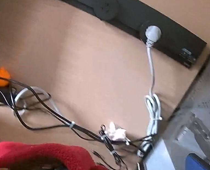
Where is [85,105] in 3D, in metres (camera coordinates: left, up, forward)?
(0.053, -0.055, 0.557)

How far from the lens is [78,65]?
20.88 inches

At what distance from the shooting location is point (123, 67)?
20.76 inches

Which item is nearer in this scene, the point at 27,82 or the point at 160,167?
the point at 160,167

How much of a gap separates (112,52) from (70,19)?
0.445ft

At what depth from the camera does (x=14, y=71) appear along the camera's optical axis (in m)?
0.537

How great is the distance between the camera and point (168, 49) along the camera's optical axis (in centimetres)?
49.5

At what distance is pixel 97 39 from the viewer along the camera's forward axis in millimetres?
511

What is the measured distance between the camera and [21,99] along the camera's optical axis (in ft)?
1.666

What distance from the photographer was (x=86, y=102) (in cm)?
55.5

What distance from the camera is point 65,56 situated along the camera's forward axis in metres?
0.526

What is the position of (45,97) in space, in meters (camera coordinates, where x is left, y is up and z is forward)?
(0.160, -0.032, 0.534)

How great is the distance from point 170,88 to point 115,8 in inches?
10.09

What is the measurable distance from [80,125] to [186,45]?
0.359 m

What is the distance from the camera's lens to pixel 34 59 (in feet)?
1.735

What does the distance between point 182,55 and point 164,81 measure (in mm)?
82

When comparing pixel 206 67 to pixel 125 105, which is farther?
pixel 125 105

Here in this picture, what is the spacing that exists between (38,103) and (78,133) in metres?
0.140

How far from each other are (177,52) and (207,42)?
94mm

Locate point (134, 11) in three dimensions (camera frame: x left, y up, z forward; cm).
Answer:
(-6.7, 17.6, 46.9)
